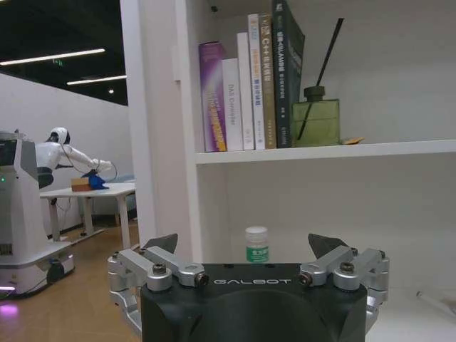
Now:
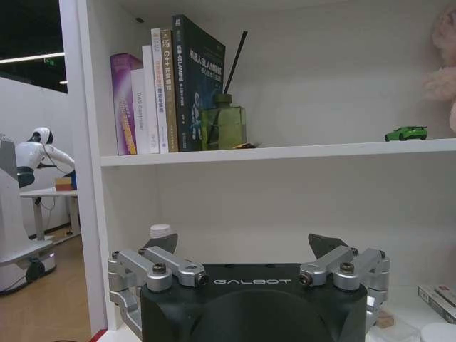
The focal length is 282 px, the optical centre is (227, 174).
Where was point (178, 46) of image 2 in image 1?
[279, 33]
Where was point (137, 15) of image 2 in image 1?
[213, 3]
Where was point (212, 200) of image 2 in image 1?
[286, 200]
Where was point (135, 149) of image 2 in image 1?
[225, 146]
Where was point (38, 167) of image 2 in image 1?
[56, 167]
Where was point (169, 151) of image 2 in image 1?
[266, 147]
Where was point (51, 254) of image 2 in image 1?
[70, 256]
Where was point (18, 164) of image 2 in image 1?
[37, 165]
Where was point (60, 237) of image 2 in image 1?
[74, 238]
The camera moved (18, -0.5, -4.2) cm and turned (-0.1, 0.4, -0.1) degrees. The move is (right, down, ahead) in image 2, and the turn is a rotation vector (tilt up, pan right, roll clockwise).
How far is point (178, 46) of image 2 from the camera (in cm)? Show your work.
Match in image 1: (279, 33)
Lens distortion: small
Corrected for the turn = (279, 33) rotated by (0.1, -0.4, 0.1) degrees = (277, 33)
Shift in x = 277 - 178 = 99 px
Pixels from centre = 277 - 227 = 50 px
Depth = (focal length * move right - pixels from centre * move ahead) / shift = (282 * 18 - 50 * (-4.2)) / 99 = (5076 - (-210)) / 99 = 5286 / 99 = 53.4 cm
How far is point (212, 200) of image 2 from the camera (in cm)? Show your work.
Match in image 1: (286, 200)
Lens distortion: small
Corrected for the turn = (286, 200) rotated by (0.1, -0.4, 0.1) degrees = (284, 200)
Shift in x = 284 - 212 = 72 px
Pixels from centre = 284 - 227 = 57 px
Depth = (focal length * move right - pixels from centre * move ahead) / shift = (282 * 18 - 57 * (-4.2)) / 72 = (5076 - (-239.4)) / 72 = 5315.4 / 72 = 73.8 cm
